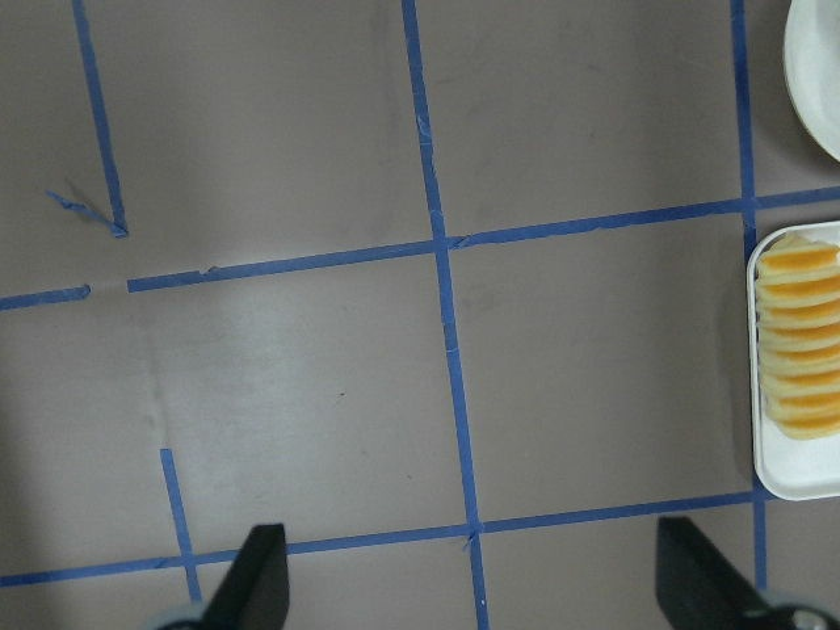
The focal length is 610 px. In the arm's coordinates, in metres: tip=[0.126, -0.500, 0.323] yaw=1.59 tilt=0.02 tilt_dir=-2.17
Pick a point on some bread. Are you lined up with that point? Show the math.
Bread: pixel (797, 285)
Spot straight below the gripper: (445, 346)
Gap right in the picture: about 0.251 m
Gap up in the picture: about 0.045 m
Picture right, in the arm's axes = (cos(yaw), sin(yaw)) = (cos(1.59), sin(1.59)) = (-0.019, 1.000)
Picture up, in the arm's axes = (-sin(yaw), cos(yaw)) = (-1.000, -0.019)
Move = gap right * picture right + gap up * picture up = 0.251 * (-0.019, 1.000) + 0.045 * (-1.000, -0.019) = (-0.050, 0.250) m
New position = tip + move = (0.126, -0.500) + (-0.050, 0.250) = (0.076, -0.250) m
Distance to move = sqrt((-0.050)^2 + 0.250^2) = 0.255 m
Lined up (within 0.02 m)? 0.255 >= 0.02, so no
